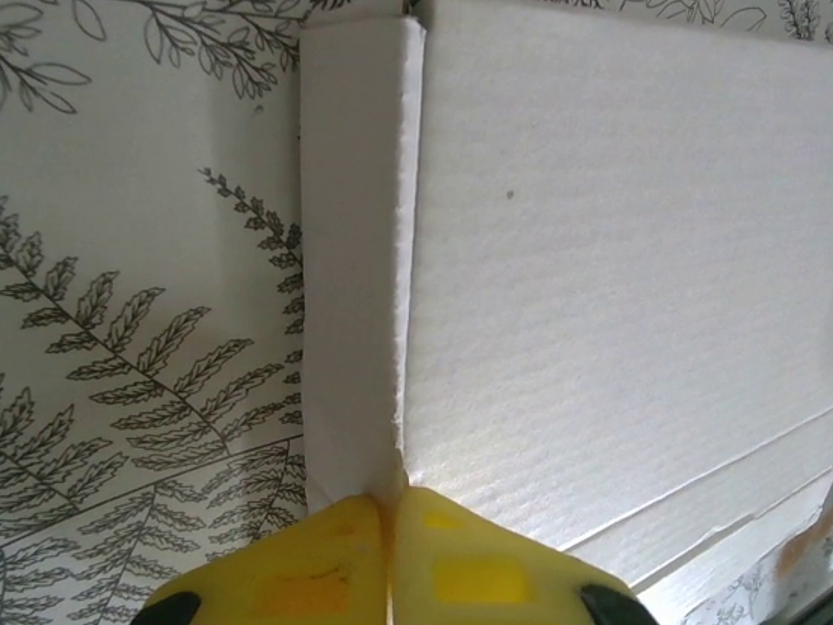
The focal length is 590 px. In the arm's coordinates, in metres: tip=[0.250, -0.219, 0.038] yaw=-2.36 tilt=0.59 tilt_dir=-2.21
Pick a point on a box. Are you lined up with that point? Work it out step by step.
Box: pixel (578, 216)
Where the gripper would land: (338, 472)
Offset right in the picture ~ 0.037 m
Offset up in the picture ~ 0.045 m
Picture right, in the arm's axes = (cos(yaw), sin(yaw)) = (cos(-2.36), sin(-2.36)) = (-0.710, -0.704)
Picture up, in the arm's axes = (-sin(yaw), cos(yaw)) = (0.704, -0.710)
Move = offset right * picture right + offset up * picture up = 0.037 * (-0.710, -0.704) + 0.045 * (0.704, -0.710) = (0.005, -0.058) m
New position = tip + move = (0.250, -0.219) + (0.005, -0.058) = (0.255, -0.277) m
Length of the move = sqrt(0.005**2 + (-0.058)**2) = 0.058 m
Lined up (within 0.02 m)? 0.058 >= 0.02, so no
